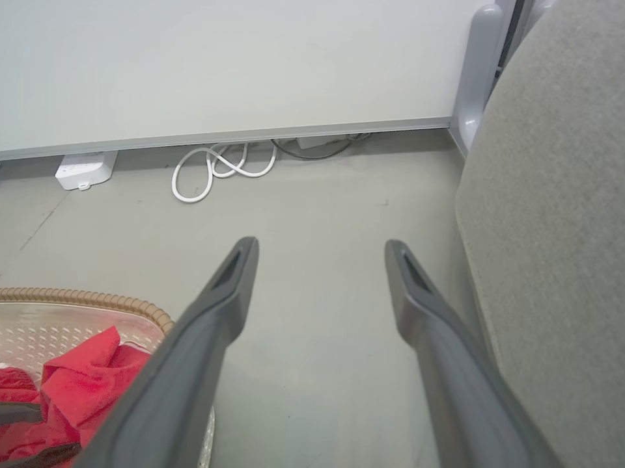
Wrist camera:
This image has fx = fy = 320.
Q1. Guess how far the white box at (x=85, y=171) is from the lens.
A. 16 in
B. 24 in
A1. B

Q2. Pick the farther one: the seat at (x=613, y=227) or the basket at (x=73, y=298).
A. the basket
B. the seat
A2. A

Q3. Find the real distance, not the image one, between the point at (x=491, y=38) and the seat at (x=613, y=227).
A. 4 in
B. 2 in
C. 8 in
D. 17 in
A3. D

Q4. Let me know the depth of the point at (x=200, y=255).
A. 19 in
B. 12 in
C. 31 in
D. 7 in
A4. A

